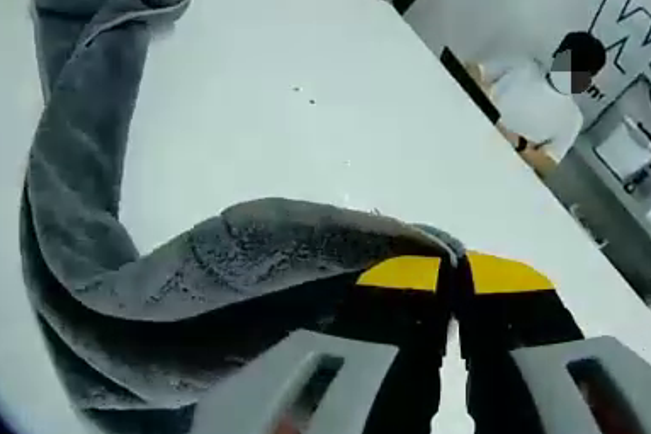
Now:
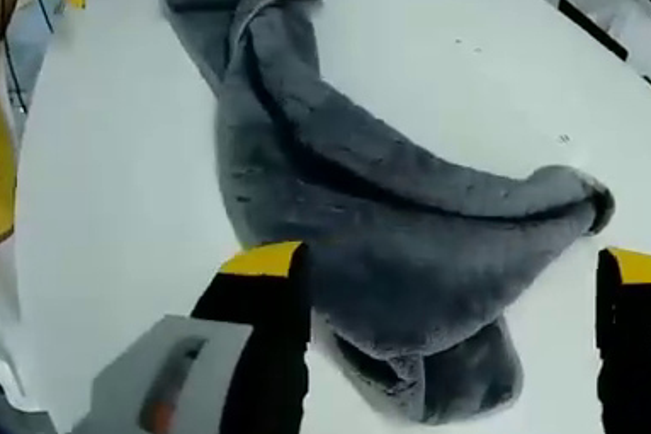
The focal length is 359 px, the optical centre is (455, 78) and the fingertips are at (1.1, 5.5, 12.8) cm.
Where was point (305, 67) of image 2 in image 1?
[111, 100]
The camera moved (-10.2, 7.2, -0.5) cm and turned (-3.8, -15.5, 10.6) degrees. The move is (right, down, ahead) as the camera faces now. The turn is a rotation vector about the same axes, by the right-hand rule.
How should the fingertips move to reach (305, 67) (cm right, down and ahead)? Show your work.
In image 1: (111, 100)
Lens distortion: too large to triangulate
Depth ~ 25.0 cm
Right of the camera ~ -11.1 cm
Down from the camera ~ -0.9 cm
Offset = (right, down, depth) - fingertips = (-11.1, -0.9, 25.0) - (1.1, 5.5, 12.8) = (-12.2, -6.4, 12.2) cm
Between the fingers? no
